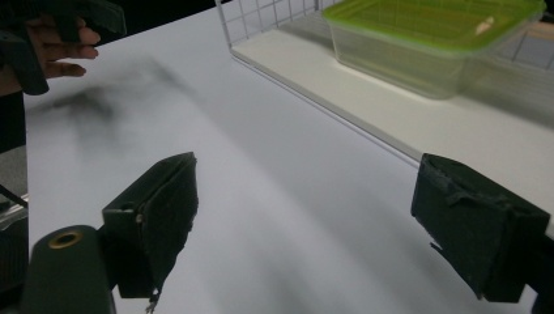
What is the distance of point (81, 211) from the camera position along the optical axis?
22.2 cm

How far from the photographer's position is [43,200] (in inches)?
9.31

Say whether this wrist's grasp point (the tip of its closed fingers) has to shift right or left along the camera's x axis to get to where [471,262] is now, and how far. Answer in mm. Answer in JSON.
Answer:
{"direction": "right", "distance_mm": 40}

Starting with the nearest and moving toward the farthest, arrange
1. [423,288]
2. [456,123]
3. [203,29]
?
[423,288] → [456,123] → [203,29]

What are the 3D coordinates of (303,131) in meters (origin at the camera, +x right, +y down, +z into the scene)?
(0.025, -0.023, 0.253)

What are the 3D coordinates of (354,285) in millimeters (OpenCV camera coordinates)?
(43, 70, 154)

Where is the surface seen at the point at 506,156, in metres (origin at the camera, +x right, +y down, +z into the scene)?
(0.149, -0.001, 0.181)

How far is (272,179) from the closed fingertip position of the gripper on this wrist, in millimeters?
106

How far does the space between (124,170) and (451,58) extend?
0.895ft

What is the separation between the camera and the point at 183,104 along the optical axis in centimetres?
31.4

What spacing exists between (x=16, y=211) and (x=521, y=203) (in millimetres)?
1482

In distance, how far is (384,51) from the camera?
9.47 inches

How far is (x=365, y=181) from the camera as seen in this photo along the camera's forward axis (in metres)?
0.203

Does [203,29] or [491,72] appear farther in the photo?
[203,29]

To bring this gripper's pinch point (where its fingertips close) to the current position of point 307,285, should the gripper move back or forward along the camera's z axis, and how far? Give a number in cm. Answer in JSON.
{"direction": "forward", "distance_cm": 4.5}

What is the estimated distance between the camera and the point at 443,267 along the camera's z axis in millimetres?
154

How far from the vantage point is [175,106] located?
0.313 m

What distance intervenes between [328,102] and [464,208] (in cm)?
19.5

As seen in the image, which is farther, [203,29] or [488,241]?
[203,29]

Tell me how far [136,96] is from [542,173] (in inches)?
15.06

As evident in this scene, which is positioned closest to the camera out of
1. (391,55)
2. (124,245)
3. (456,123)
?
(124,245)

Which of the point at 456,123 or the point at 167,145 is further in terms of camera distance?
the point at 167,145

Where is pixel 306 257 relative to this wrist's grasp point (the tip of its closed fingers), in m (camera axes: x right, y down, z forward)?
(0.009, 0.051, 0.058)

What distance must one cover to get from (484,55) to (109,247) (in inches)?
9.27

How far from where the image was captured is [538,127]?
0.194 meters

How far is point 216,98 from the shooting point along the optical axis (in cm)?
31.3
